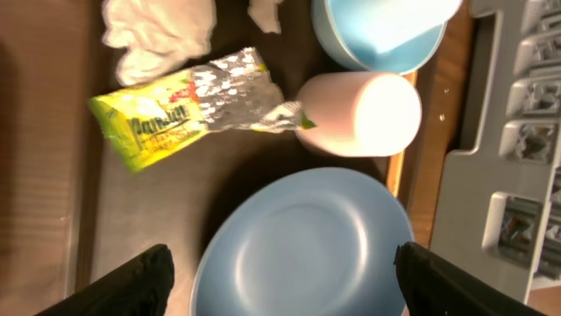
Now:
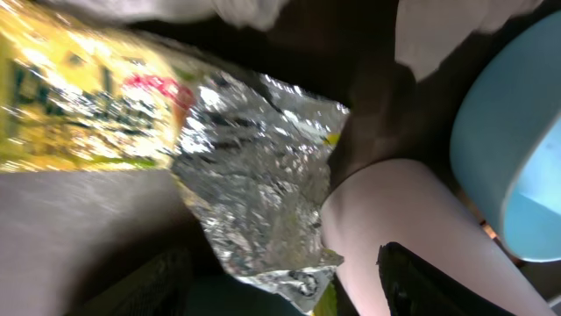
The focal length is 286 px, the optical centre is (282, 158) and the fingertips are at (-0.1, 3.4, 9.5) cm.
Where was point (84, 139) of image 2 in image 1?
[166, 138]
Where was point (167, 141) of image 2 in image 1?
[197, 117]
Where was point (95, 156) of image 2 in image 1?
[174, 143]
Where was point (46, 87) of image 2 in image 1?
[142, 123]
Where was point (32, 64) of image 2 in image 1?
[133, 117]
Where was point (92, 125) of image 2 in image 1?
[165, 130]
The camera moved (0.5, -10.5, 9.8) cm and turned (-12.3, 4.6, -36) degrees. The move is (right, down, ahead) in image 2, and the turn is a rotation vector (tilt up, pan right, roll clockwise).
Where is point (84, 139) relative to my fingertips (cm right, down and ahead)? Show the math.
Same point in image 1: (166, 138)
Lens distortion: small
Without the rotation = (166, 138) rotated by (12.3, -4.6, 36) degrees = (189, -3)
Shift in y = -3 − 139 = -142 px
Pixels from centre = -3 − 158 = -161 px
Depth = (focal length × move down − pixels from centre × move ahead) / shift = (286 × (-10.5) − (-161) × 9.8) / (-142) = (-3003 − (-1577.8)) / (-142) = -1425.2 / (-142) = 10.0 cm
Right of the camera = (x − centre x) × depth / focal length = (84 − 282) × 10.0 / 286 = -6.9 cm
Down from the camera = (y − centre y) × depth / focal length = (139 − 158) × 10.0 / 286 = -0.7 cm
From the fingertips = (right, down, depth) − fingertips = (-6.9, -0.7, 10.0) − (-0.1, 3.4, 9.5) = (-6.8, -4.1, 0.5) cm
Is that point where the fingertips would close? no
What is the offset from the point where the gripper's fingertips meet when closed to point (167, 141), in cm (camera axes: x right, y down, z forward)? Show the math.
Same point in image 1: (197, 117)
Lens distortion: small
Without the rotation = (197, 117) rotated by (12.3, -4.6, 36) degrees = (230, -2)
Shift in y = -2 − 141 = -143 px
Pixels from centre = -2 − 158 = -160 px
Depth = (focal length × move down − pixels from centre × move ahead) / shift = (286 × (-10.5) − (-160) × 9.8) / (-143) = (-3003 − (-1568)) / (-143) = -1435 / (-143) = 10.0 cm
Right of the camera = (x − centre x) × depth / focal length = (167 − 282) × 10.0 / 286 = -4.0 cm
Down from the camera = (y − centre y) × depth / focal length = (141 − 158) × 10.0 / 286 = -0.6 cm
From the fingertips = (right, down, depth) − fingertips = (-4.0, -0.6, 10.0) − (-0.1, 3.4, 9.5) = (-3.9, -4.0, 0.5) cm
Is that point where the fingertips would close? no
